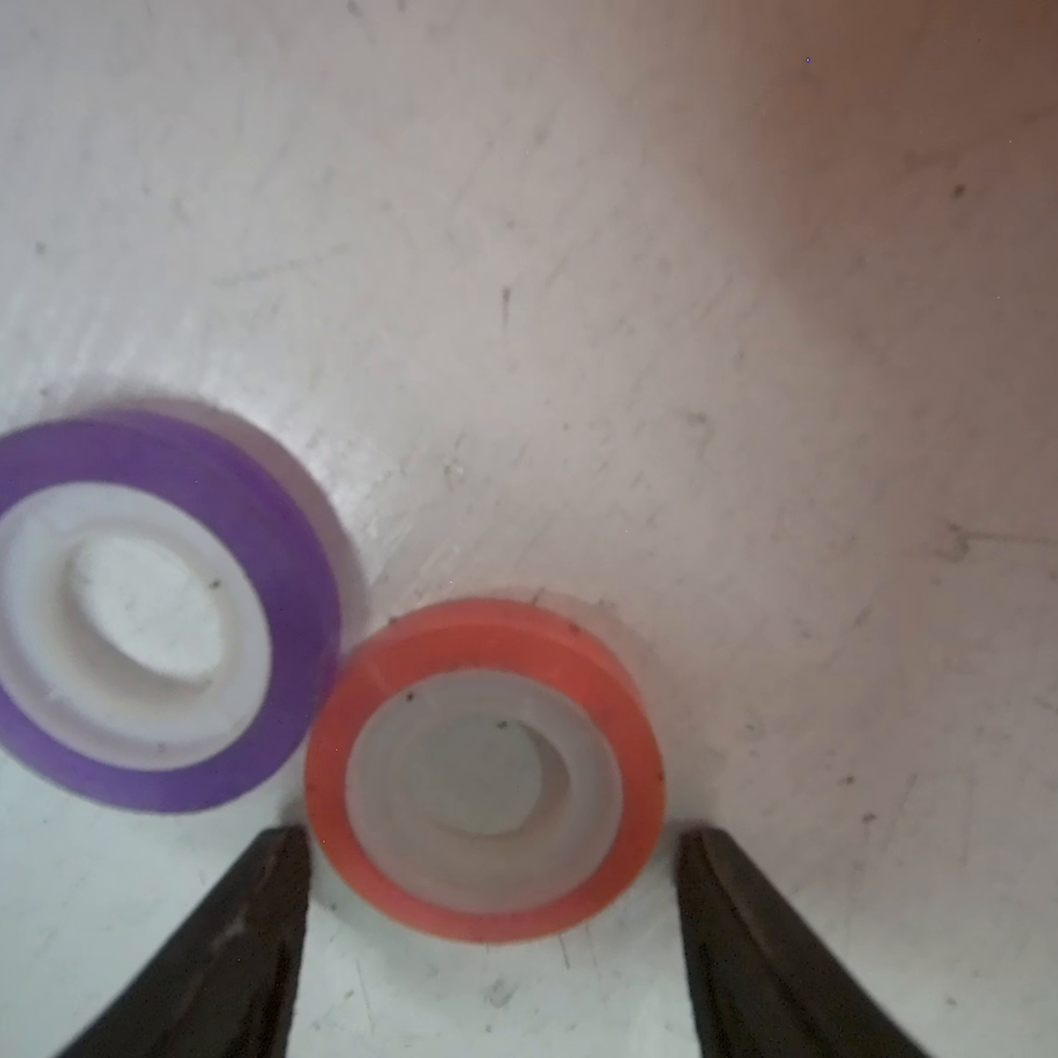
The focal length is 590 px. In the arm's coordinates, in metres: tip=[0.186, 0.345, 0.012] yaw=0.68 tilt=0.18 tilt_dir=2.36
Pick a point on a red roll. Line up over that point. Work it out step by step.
Red roll: at (483, 770)
Where the gripper would land: (514, 864)
Error right in the image ≈ -0.005 m
Error up in the image ≈ 0.014 m
Image right, in the arm's axes = (cos(yaw), sin(yaw)) = (cos(0.68), sin(0.68)) = (0.778, 0.629)
Image up, in the arm's axes = (-sin(yaw), cos(yaw)) = (-0.629, 0.778)
Move = error right · image right + error up · image up = -0.005 · (0.778, 0.629) + 0.014 · (-0.629, 0.778) = (-0.013, 0.008) m
Goal = tip + move = (0.186, 0.345) + (-0.013, 0.008) = (0.173, 0.353) m
Length of the move = √((-0.013)² + 0.008²) = 0.015 m
Lined up before the move (within 0.02 m)? 0.015 < 0.02, so yes
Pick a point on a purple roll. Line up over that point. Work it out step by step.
Purple roll: at (126, 614)
Where the gripper would land: (514, 864)
Error right in the image ≈ -0.057 m
Error up in the image ≈ 0.039 m
Image right, in the arm's axes = (cos(yaw), sin(yaw)) = (cos(0.68), sin(0.68)) = (0.778, 0.629)
Image up, in the arm's axes = (-sin(yaw), cos(yaw)) = (-0.629, 0.778)
Move = error right · image right + error up · image up = -0.057 · (0.778, 0.629) + 0.039 · (-0.629, 0.778) = (-0.069, -0.006) m
Goal = tip + move = (0.186, 0.345) + (-0.069, -0.006) = (0.117, 0.339) m
Length of the move = √((-0.069)² + (-0.006)²) = 0.069 m
Lined up before the move (within 0.02 m)? 0.069 ≥ 0.02, so no
